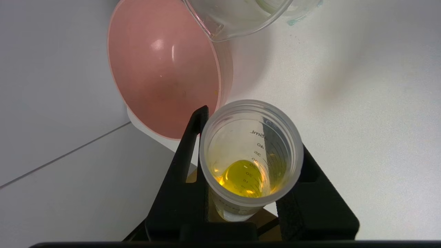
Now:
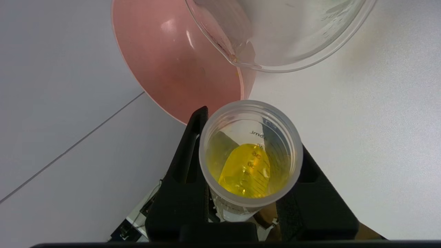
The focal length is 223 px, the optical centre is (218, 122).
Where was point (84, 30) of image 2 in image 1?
[78, 45]
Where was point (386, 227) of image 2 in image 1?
out of view
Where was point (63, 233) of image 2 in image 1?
out of view
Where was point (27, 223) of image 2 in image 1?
out of view
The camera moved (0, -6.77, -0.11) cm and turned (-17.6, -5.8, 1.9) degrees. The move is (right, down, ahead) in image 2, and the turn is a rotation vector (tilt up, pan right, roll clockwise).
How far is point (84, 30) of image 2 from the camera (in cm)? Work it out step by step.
Same point in image 1: (78, 45)
Lens distortion: small
With the camera's turn undone = (78, 45) rotated by (17.6, 5.8, -1.9) degrees = (84, -30)
Disparity in y = -30 − 30 = -60 px
Pixels from centre = -30 − 122 = -152 px
Depth = (focal length × move down − pixels from centre × move ahead) ÷ disparity = (223 × (-6.77) − (-152) × (-0.11)) ÷ (-60) = (-1509.71 − 16.72) ÷ (-60) = -1526.43 ÷ (-60) = 25.4 cm
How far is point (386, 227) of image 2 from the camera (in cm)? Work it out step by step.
Same point in image 1: out of view, so can't triangulate
Depth by eye ≈ 29.1 cm
